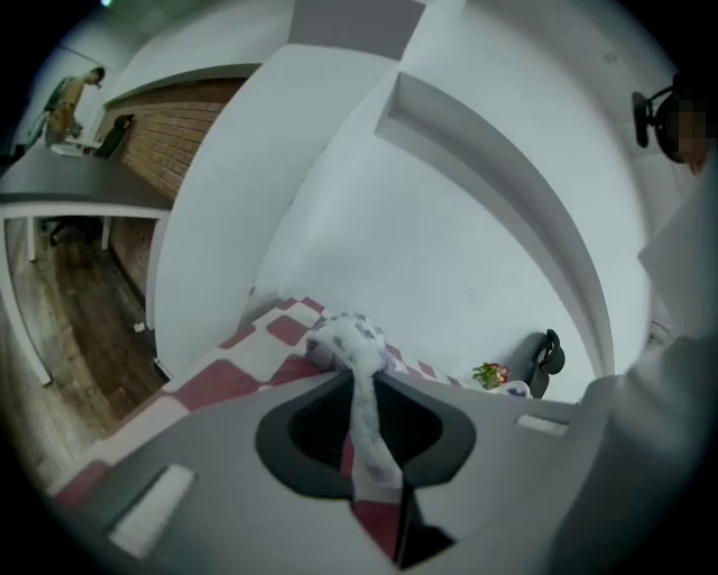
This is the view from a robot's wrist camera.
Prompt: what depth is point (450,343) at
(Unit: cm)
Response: 57.8 cm

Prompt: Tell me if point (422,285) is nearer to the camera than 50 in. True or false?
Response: true

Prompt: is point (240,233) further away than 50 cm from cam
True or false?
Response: false

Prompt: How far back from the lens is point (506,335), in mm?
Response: 570 mm

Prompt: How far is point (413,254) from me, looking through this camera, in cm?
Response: 52.4 cm

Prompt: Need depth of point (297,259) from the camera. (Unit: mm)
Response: 541 mm

